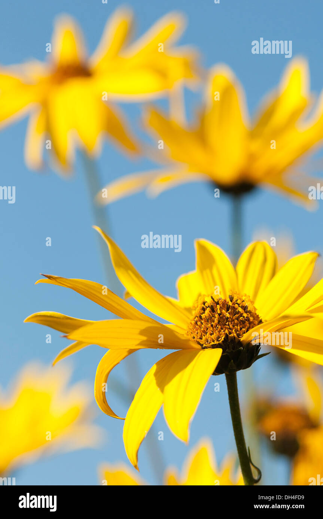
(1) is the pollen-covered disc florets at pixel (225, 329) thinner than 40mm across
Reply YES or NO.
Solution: YES
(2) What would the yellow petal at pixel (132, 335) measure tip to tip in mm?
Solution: I'd say 29mm.
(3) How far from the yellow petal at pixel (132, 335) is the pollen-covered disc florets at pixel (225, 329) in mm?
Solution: Roughly 35mm.
